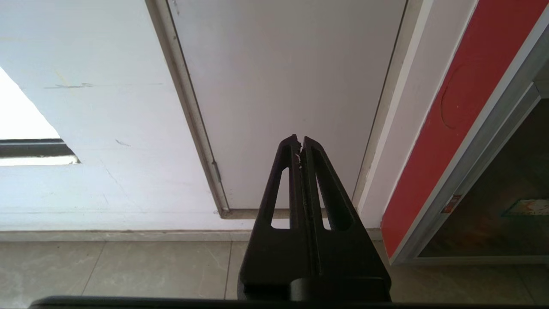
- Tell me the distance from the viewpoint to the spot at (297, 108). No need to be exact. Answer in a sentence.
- The spot at (297, 108) has a depth from the camera of 0.79 m.
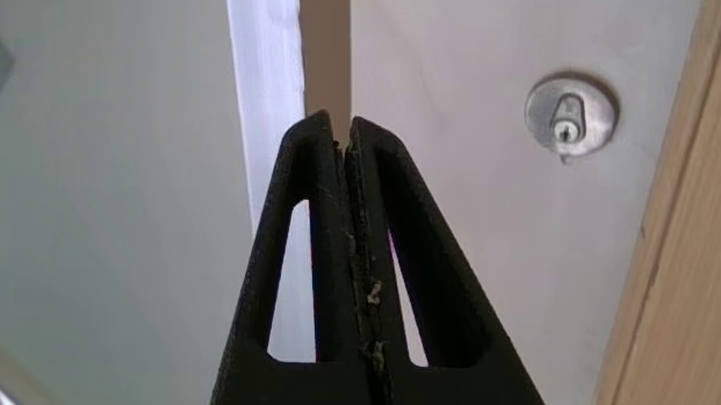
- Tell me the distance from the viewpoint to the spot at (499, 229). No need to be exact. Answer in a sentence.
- The spot at (499, 229) has a depth from the camera of 0.47 m.
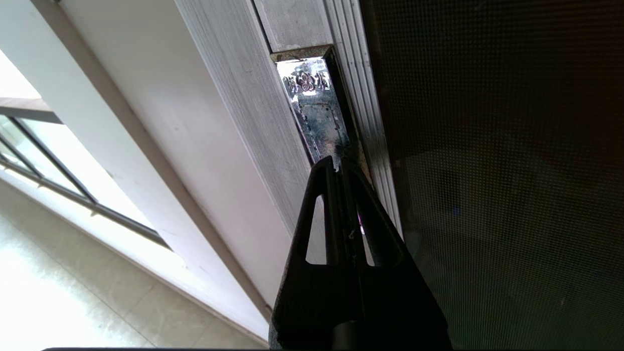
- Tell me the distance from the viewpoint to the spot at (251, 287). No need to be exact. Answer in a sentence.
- The spot at (251, 287) has a depth from the camera of 1.13 m.
